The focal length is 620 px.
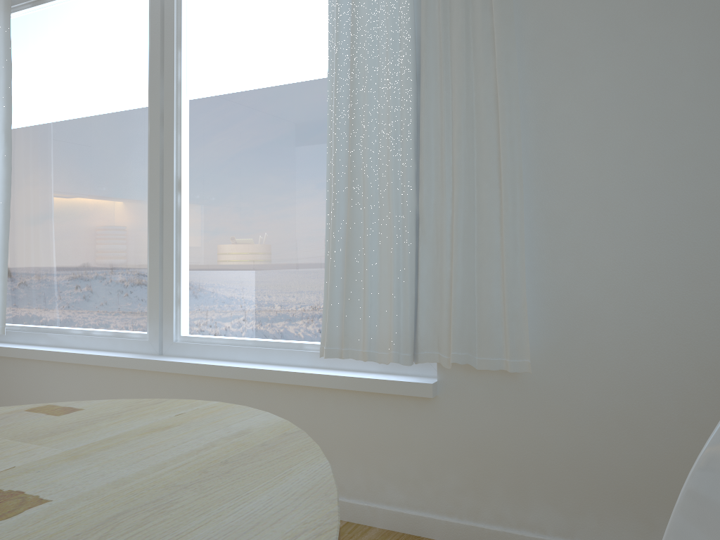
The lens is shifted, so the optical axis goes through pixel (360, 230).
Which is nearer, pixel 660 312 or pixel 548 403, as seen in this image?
pixel 660 312

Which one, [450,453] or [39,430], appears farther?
[450,453]

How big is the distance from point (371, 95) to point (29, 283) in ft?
7.43

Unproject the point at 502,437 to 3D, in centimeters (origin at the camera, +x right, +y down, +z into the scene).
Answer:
(48, 69, 208)

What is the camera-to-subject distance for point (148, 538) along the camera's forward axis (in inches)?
22.0

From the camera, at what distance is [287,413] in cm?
247

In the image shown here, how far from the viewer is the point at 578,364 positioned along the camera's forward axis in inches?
77.9

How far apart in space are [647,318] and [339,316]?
3.37ft

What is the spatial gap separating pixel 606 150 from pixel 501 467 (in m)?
1.09

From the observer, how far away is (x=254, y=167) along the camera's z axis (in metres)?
2.70

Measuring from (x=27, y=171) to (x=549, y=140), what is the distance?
279 cm

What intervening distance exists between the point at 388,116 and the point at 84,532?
1.79 meters

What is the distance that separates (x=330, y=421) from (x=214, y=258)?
90cm

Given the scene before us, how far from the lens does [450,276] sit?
6.85 feet

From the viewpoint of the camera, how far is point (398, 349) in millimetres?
2101

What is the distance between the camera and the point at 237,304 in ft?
8.91

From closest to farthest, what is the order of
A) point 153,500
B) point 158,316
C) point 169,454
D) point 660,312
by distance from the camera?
1. point 153,500
2. point 169,454
3. point 660,312
4. point 158,316

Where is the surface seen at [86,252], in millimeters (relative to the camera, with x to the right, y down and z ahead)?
(-1386, 112, 3156)

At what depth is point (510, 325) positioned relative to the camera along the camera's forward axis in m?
1.99

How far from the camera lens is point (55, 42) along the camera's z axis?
332 centimetres

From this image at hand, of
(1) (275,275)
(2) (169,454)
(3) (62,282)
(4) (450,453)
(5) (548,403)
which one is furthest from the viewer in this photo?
(3) (62,282)

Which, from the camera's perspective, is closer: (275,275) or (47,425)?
(47,425)

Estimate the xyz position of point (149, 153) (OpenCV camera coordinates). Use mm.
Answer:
(-1003, -367, 2963)
